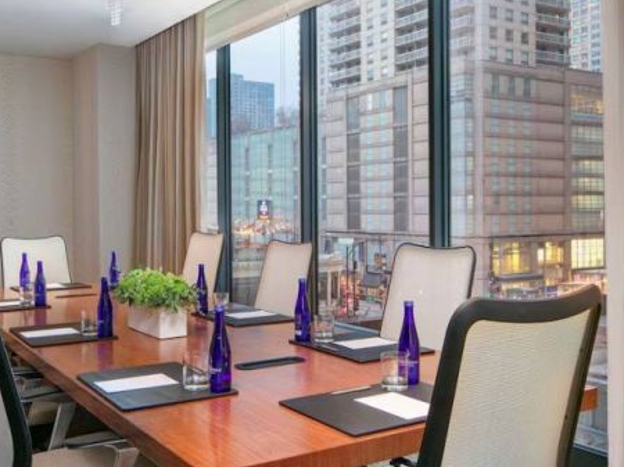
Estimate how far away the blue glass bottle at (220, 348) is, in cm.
185.4
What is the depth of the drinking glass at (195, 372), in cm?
186.4
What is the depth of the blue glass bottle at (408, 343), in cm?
193.1
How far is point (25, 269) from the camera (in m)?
3.744
